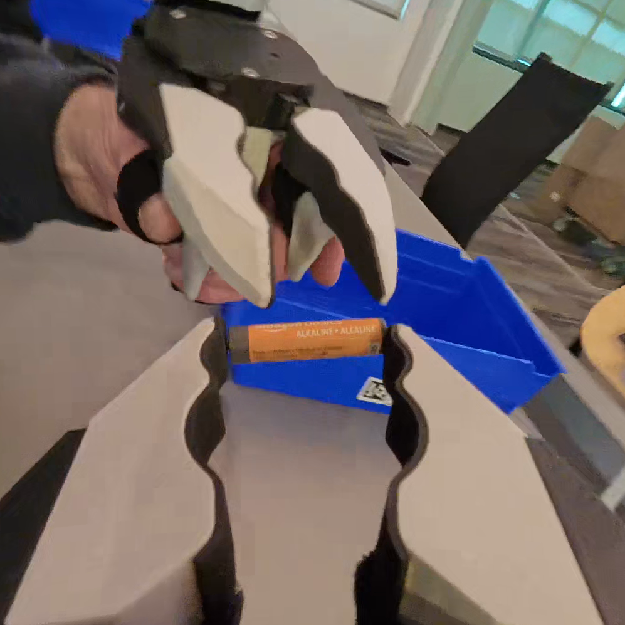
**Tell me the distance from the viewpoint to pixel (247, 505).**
34.1 centimeters

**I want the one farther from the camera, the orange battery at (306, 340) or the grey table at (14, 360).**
the grey table

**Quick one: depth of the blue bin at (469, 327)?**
59.4 centimeters

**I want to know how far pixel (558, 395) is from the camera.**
62.3 centimeters

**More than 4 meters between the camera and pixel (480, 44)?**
yes

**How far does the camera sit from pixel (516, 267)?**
315.5 centimeters

